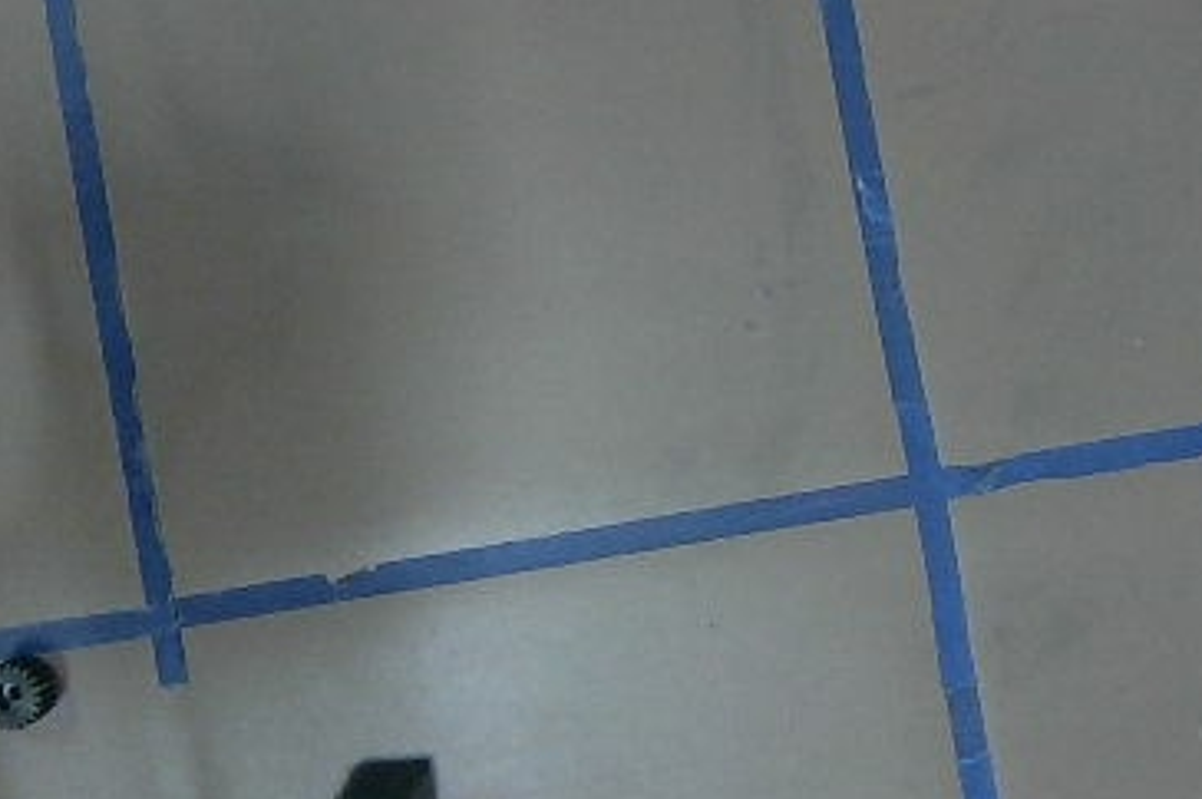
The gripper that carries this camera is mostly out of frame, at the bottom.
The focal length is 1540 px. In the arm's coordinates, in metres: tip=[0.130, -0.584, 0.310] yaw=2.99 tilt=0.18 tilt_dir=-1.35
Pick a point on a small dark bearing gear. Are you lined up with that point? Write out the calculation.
Small dark bearing gear: at (18, 691)
Where the gripper would land: (896, 477)
Error right in the picture ≈ -0.281 m
Error up in the picture ≈ -0.064 m
Picture right, in the arm's axes = (cos(yaw), sin(yaw)) = (cos(2.99), sin(2.99)) = (-0.989, 0.151)
Picture up, in the arm's axes = (-sin(yaw), cos(yaw)) = (-0.151, -0.989)
Move = error right * picture right + error up * picture up = -0.281 * (-0.989, 0.151) + (-0.064) * (-0.151, -0.989) = (0.288, 0.021) m
New position = tip + move = (0.130, -0.584) + (0.288, 0.021) = (0.418, -0.563) m
Distance to move = sqrt(0.288^2 + 0.021^2) = 0.289 m
Lined up (within 0.02 m)? 0.289 >= 0.02, so no
